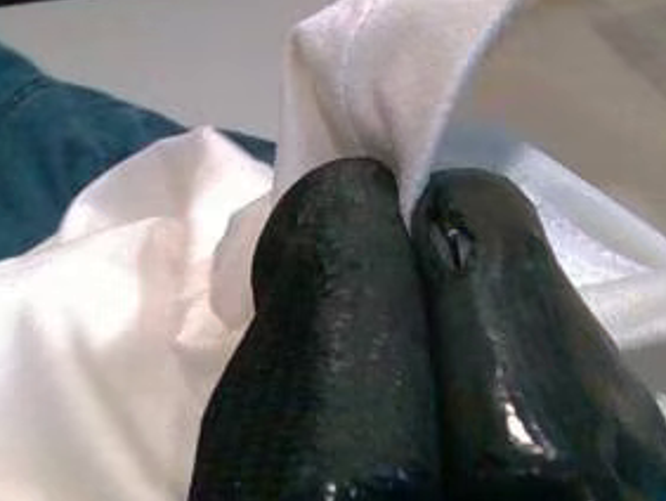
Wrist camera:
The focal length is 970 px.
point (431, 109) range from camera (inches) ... 3.4
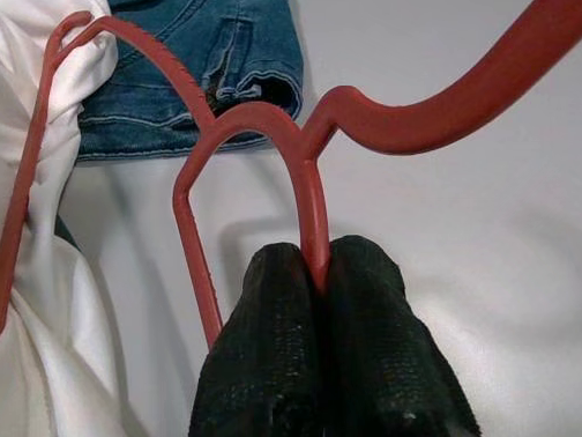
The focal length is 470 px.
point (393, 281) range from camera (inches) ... 3.2
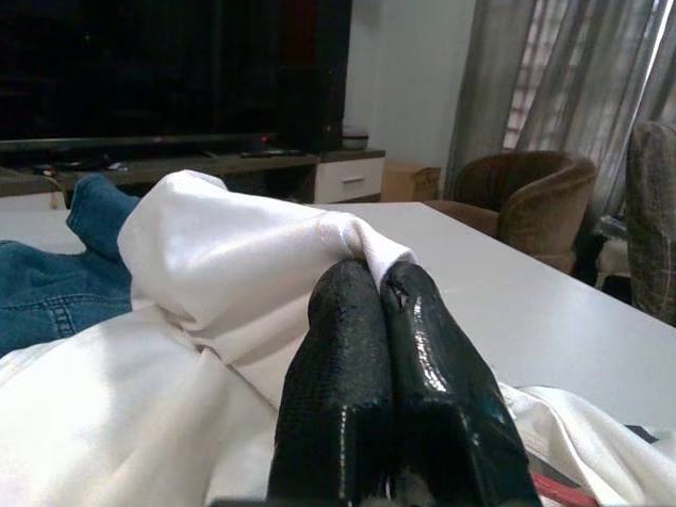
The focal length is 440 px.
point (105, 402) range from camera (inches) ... 5.5
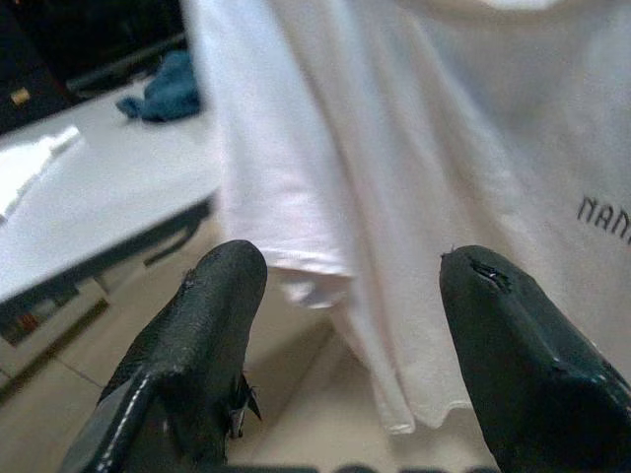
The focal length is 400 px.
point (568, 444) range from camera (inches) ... 2.4
